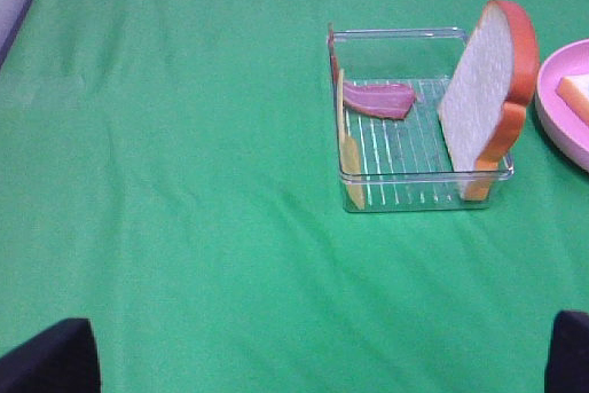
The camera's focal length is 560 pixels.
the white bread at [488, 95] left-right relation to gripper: right
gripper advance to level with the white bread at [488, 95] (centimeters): 31.8
